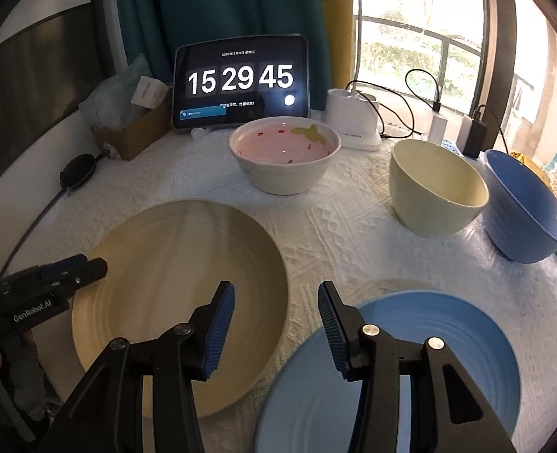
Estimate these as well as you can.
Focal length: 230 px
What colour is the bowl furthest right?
The bowl furthest right is blue.
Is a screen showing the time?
Yes, it is.
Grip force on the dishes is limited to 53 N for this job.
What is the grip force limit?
53 N
What's the length of the vector from the blue plate near (454, 321) to point (358, 93)? Report lengths in cm. Answer in JSON.
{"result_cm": 35.1}
Would you say the large cream plate near (176, 281) is behind the cardboard box near (132, 129), depth-wise, from the camera's view? Answer in JSON.
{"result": false}
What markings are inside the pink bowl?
Small red spots and a greenish patch
What's the depth to point (124, 125)? Report lengths in cm. Answer in JSON.
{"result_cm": 28.9}
Does the blue plate near (454, 321) lie beyond 8 centimeters of the camera? Answer in JSON.
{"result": true}
